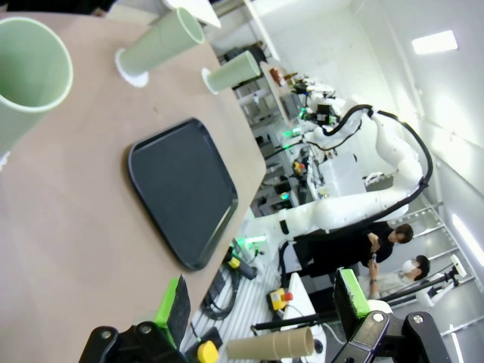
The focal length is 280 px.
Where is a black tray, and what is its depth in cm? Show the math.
Location: (184, 185)
Edge pixels: (158, 134), (215, 248)
Apparent size = sqrt((215 - 158)^2 + (248 - 134)^2) = 127 px
Physical size ≈ 26.4 cm
Depth = focal length * physical size / apparent size = 280 * 26.4 / 127 = 58.2 cm
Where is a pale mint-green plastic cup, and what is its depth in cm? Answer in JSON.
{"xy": [177, 32], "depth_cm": 42.1}
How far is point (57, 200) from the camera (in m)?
0.293
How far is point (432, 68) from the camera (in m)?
2.577
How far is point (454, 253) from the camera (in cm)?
282.3
